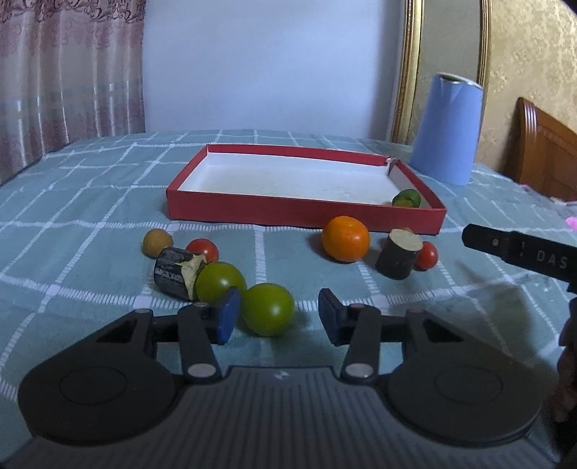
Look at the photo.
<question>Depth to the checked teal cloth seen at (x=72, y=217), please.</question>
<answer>About 257 millimeters from the camera.</answer>
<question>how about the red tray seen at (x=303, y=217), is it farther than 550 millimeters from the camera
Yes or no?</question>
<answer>No.</answer>
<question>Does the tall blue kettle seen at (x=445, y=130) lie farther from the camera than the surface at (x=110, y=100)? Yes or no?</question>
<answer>No.</answer>
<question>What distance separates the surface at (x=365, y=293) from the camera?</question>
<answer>The surface at (x=365, y=293) sits about 203 millimeters away.</answer>
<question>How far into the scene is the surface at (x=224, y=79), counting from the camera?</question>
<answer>Roughly 1062 millimeters from the viewpoint.</answer>
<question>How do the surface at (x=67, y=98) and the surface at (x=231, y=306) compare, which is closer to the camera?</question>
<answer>Should be the surface at (x=231, y=306).</answer>
